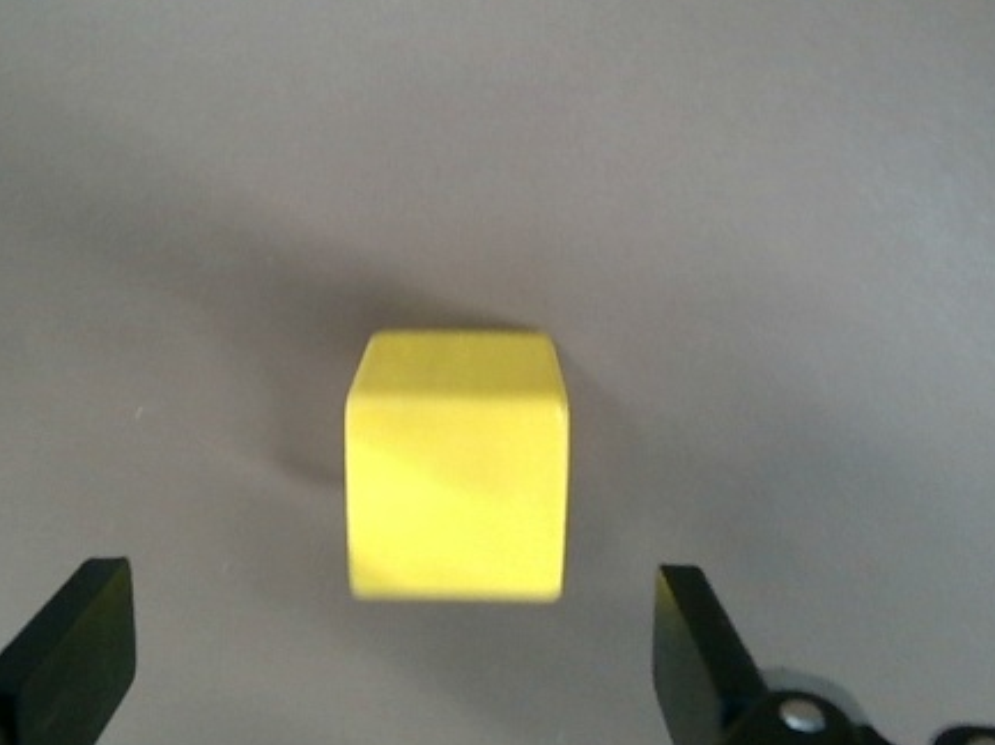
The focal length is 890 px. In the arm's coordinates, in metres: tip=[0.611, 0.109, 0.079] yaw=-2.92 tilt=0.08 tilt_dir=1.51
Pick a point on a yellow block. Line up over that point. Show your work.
Yellow block: pixel (458, 415)
Spot straight below the gripper: (414, 501)
Gap right in the picture: about 0.011 m
Gap up in the picture: about 0.021 m
Picture right, in the arm's axes = (cos(yaw), sin(yaw)) = (cos(-2.92), sin(-2.92)) = (-0.976, -0.220)
Picture up, in the arm's axes = (-sin(yaw), cos(yaw)) = (0.220, -0.976)
Move = gap right * picture right + gap up * picture up = 0.011 * (-0.976, -0.220) + 0.021 * (0.220, -0.976) = (-0.006, -0.023) m
New position = tip + move = (0.611, 0.109) + (-0.006, -0.023) = (0.605, 0.086) m
Length of the move = sqrt((-0.006)^2 + (-0.023)^2) = 0.024 m
Already lined up (within 0.02 m)? 0.024 >= 0.02, so no
